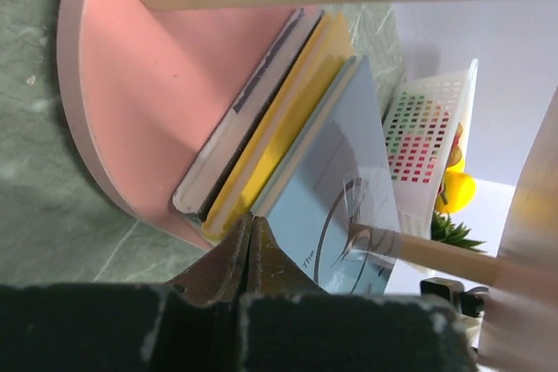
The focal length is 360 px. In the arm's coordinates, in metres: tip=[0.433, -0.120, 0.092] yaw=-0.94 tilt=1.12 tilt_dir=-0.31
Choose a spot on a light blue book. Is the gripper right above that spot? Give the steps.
Light blue book: at (327, 195)
Spot straight below the gripper: (204, 209)
Offset right in the picture: about 0.067 m
Offset up in the picture: about -0.008 m, after correcting for the viewing angle (in raw pixels, the point is above the landing spot)
Picture right, in the arm's axes = (cos(yaw), sin(yaw)) = (cos(-0.94), sin(-0.94)) = (0.590, -0.808)
Picture up, in the arm's axes = (-sin(yaw), cos(yaw)) = (0.808, 0.590)
Move = offset right * picture right + offset up * picture up = 0.067 * (0.590, -0.808) + (-0.008) * (0.808, 0.590) = (0.033, -0.059) m
Goal = tip + move = (0.433, -0.120) + (0.033, -0.059) = (0.466, -0.179) m
Length of the move = sqrt(0.033^2 + (-0.059)^2) = 0.068 m
Lined up (within 0.02 m)? 0.068 >= 0.02, so no
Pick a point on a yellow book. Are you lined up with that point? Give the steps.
Yellow book: at (327, 51)
Spot straight below the gripper: (204, 209)
Offset right in the picture: about 0.087 m
Offset up in the picture: about 0.069 m
Picture right, in the arm's axes = (cos(yaw), sin(yaw)) = (cos(-0.94), sin(-0.94)) = (0.590, -0.808)
Picture up, in the arm's axes = (-sin(yaw), cos(yaw)) = (0.808, 0.590)
Move = offset right * picture right + offset up * picture up = 0.087 * (0.590, -0.808) + 0.069 * (0.808, 0.590) = (0.107, -0.030) m
Goal = tip + move = (0.433, -0.120) + (0.107, -0.030) = (0.540, -0.150) m
Length of the move = sqrt(0.107^2 + (-0.030)^2) = 0.111 m
Lined up (within 0.02 m)? 0.111 >= 0.02, so no
